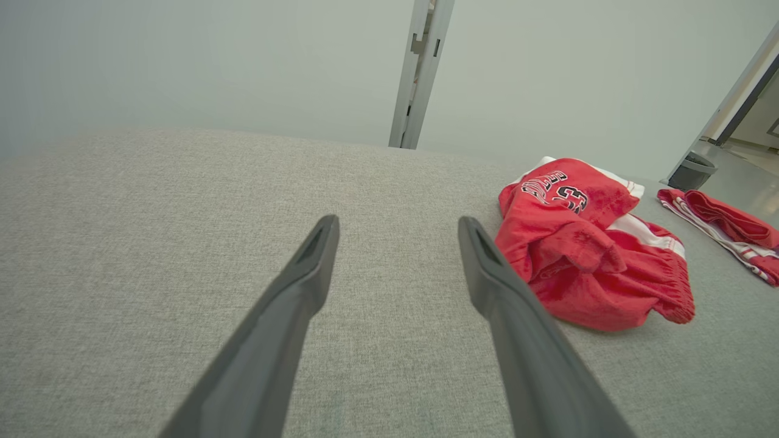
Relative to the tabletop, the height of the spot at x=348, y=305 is 0.0 cm.
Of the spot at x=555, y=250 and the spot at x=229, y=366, the spot at x=555, y=250 is lower.
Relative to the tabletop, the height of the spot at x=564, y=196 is 6.3 cm.
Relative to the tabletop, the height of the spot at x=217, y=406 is 11.7 cm.
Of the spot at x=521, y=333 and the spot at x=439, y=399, the spot at x=439, y=399 is lower.
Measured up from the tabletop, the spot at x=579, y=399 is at 12.7 cm.
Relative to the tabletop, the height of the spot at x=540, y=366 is 12.5 cm.
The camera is 18.1 cm above the tabletop.
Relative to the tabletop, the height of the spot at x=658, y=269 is 4.4 cm.
